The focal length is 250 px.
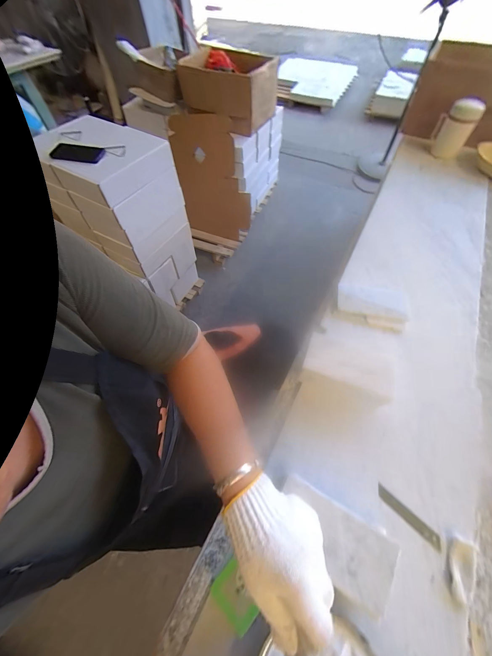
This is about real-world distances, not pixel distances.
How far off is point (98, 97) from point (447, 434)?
300.9cm

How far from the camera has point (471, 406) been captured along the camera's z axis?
0.48 meters

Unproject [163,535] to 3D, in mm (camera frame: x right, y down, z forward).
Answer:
(-163, 409, 502)

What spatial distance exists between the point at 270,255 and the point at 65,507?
1708mm

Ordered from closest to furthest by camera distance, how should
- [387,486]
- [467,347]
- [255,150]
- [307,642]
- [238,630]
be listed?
[307,642] < [238,630] < [387,486] < [467,347] < [255,150]

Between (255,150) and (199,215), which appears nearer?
(255,150)

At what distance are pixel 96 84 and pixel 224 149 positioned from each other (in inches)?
59.05

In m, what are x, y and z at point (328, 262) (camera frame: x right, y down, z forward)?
(0.529, -0.424, 1.639)

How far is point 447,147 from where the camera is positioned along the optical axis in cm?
94.4

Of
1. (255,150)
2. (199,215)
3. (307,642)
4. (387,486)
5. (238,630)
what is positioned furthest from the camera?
(199,215)

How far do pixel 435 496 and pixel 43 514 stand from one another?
0.52 meters

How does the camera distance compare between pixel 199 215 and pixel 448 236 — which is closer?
pixel 448 236

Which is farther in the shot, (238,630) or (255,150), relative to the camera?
(255,150)

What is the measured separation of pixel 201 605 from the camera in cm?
34.6

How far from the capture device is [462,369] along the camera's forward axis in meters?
0.51

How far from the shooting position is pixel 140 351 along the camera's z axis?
0.924 feet

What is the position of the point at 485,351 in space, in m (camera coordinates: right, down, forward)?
(0.509, 0.050, 0.540)

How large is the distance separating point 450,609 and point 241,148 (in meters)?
1.63

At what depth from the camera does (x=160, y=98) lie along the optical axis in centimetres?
126.6

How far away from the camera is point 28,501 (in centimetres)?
20.2

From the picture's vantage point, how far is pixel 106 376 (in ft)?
0.81

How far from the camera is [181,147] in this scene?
4.441ft

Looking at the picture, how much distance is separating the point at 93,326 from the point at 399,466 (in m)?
0.49
